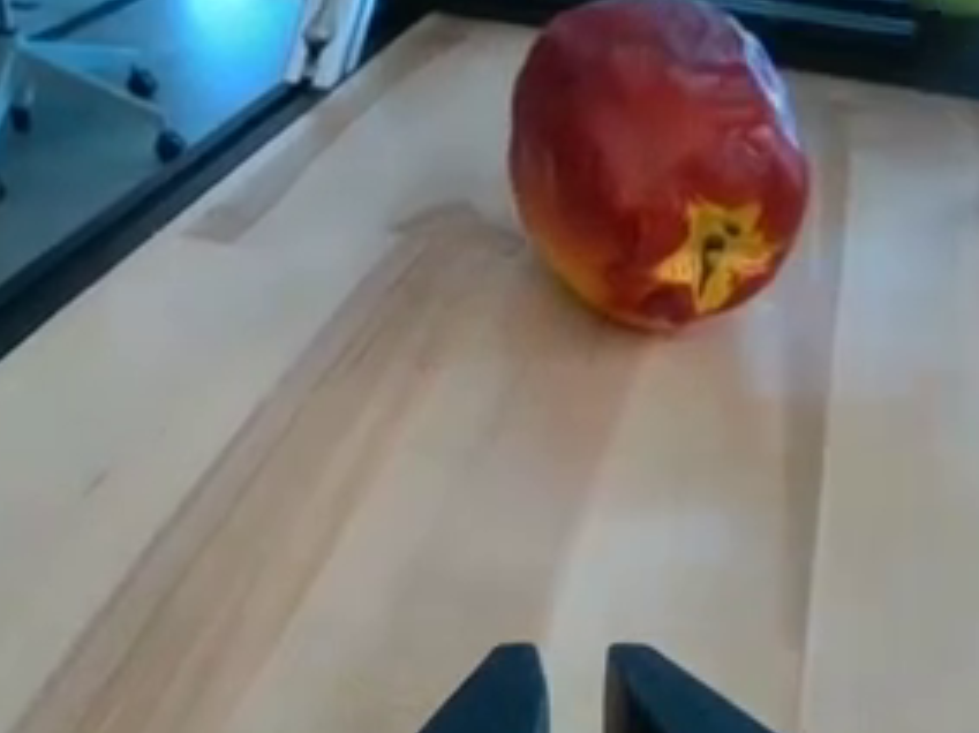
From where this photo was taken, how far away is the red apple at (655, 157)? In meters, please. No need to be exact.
0.26 meters.
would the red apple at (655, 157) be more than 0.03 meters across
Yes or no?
Yes.
